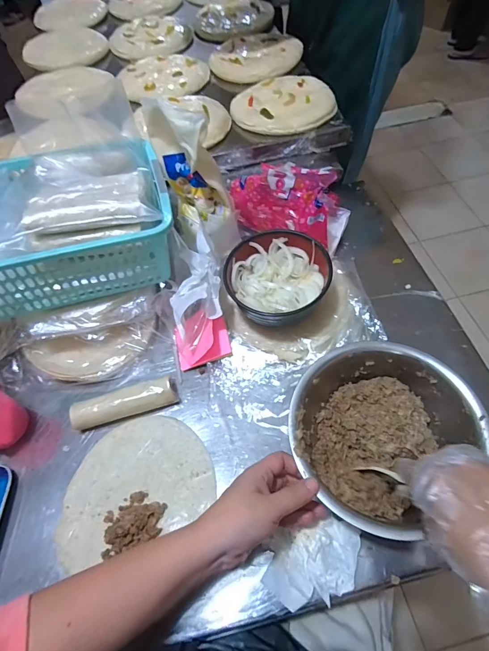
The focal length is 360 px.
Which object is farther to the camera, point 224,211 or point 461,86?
point 461,86

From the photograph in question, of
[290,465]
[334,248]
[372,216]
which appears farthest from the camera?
[372,216]

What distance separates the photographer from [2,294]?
43.2cm

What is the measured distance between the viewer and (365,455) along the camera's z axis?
1.334 ft

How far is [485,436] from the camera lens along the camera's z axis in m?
0.35

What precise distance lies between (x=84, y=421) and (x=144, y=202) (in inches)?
11.17

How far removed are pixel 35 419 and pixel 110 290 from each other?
204mm

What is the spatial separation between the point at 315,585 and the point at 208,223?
0.47 metres

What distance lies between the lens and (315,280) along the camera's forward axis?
0.50 meters

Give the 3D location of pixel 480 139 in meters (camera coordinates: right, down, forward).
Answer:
(1.172, -0.925, 1.777)

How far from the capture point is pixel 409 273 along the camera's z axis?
1.845 ft

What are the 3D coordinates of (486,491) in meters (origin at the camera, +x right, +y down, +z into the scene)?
(0.168, 0.116, 0.248)

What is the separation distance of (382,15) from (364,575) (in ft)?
3.14

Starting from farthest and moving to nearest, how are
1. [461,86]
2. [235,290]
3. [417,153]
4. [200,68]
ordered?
[461,86] → [417,153] → [200,68] → [235,290]

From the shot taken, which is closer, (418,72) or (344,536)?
(344,536)

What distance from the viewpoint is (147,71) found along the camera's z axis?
783mm

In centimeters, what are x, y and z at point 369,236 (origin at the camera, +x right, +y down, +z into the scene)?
(21.4, -15.2, 61.0)

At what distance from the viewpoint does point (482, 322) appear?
1.27 metres

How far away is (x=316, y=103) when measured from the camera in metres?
0.66

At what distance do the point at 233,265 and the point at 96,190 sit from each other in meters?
0.20

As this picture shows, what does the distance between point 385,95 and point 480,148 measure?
49.85 inches

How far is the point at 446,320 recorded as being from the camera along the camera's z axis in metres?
0.51

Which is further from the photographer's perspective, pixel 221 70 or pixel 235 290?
pixel 221 70
